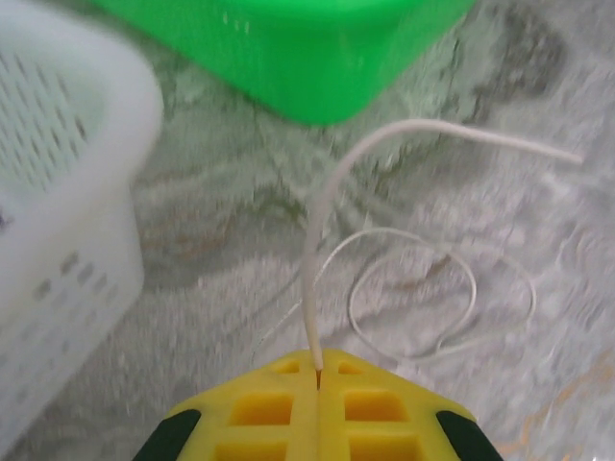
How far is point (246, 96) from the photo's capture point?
245 millimetres

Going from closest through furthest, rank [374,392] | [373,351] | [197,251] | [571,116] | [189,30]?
[374,392], [373,351], [197,251], [189,30], [571,116]

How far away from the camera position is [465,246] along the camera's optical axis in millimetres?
189

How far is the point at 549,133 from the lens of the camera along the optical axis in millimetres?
226

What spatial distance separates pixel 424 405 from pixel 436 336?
0.362 ft

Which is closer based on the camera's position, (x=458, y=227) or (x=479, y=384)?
(x=479, y=384)

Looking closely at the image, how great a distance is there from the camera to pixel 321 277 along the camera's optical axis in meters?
0.182

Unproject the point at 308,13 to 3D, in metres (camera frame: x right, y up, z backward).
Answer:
(-0.001, 0.076, -0.130)

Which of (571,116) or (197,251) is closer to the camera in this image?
(197,251)

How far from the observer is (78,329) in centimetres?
13.3

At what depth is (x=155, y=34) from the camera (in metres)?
0.253

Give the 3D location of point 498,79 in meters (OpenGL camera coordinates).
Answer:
(0.125, 0.102, -0.251)

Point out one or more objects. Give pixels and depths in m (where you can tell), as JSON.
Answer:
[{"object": "whitish cable", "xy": [309, 240]}, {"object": "bench", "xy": [222, 192], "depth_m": 0.208}]

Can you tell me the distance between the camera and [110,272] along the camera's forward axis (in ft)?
0.427

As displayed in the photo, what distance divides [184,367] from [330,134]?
0.149 meters

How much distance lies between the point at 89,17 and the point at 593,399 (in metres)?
0.401

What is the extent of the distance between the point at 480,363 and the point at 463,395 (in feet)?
0.052

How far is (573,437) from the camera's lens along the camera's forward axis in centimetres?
14.6
